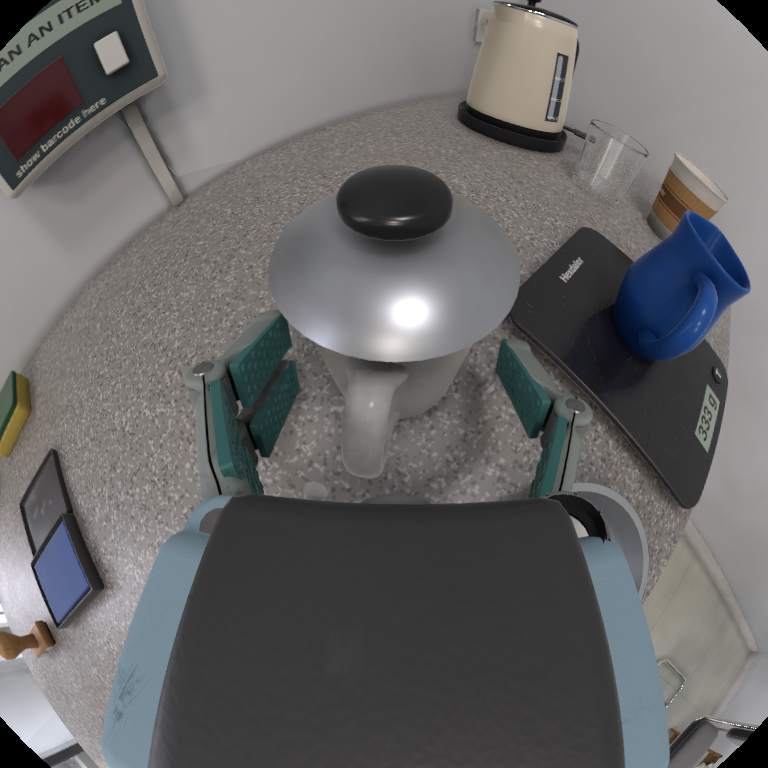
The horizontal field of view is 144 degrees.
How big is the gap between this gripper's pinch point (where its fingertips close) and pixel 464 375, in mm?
72

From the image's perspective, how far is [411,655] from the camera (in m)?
0.013

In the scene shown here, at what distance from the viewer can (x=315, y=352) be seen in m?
0.196

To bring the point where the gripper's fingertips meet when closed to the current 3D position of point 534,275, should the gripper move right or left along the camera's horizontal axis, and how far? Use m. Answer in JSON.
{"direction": "right", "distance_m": 0.105}

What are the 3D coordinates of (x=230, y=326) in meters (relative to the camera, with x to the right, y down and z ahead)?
(-0.114, -0.043, 0.206)

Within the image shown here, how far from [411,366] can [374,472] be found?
0.039 meters

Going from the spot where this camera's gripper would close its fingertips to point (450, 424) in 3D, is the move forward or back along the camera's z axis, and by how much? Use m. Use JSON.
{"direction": "forward", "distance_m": 0.044}

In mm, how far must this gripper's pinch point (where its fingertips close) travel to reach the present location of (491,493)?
96

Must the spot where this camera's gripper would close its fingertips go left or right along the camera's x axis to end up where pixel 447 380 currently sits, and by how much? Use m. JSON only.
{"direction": "right", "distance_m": 0.024}

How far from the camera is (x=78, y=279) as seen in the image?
23.3 cm

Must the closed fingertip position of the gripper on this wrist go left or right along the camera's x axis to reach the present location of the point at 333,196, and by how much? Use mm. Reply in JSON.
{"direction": "left", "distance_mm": 25}

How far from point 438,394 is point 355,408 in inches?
2.87

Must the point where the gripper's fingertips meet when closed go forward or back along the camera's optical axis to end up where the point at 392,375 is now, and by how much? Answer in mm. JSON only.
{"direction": "back", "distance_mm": 34}

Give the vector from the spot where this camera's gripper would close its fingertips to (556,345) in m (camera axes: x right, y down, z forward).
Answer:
(0.106, -0.016, 0.042)

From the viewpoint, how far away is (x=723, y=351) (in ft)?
0.630

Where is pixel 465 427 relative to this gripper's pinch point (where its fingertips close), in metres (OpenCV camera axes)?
(0.043, 0.035, 0.043)

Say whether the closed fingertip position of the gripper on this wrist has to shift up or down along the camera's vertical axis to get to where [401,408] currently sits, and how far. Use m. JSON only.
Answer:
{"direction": "down", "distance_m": 0.021}

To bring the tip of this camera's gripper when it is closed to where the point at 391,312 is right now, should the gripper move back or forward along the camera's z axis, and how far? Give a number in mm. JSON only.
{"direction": "back", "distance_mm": 49}

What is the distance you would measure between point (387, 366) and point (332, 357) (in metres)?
0.026

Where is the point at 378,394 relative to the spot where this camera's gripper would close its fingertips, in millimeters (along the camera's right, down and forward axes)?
(-7, 12, -39)
